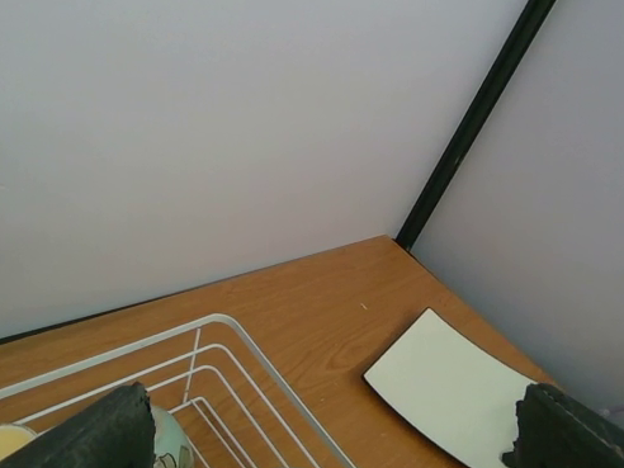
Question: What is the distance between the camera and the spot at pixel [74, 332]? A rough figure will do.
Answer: Estimated at 57 cm.

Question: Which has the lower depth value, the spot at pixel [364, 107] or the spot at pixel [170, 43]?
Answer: Pretty sure it's the spot at pixel [170, 43].

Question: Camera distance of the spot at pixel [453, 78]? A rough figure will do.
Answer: Roughly 78 cm.

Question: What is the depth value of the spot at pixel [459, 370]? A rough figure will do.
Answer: About 72 cm from the camera.

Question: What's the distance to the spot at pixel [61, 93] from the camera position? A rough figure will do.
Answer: Maybe 42 cm.

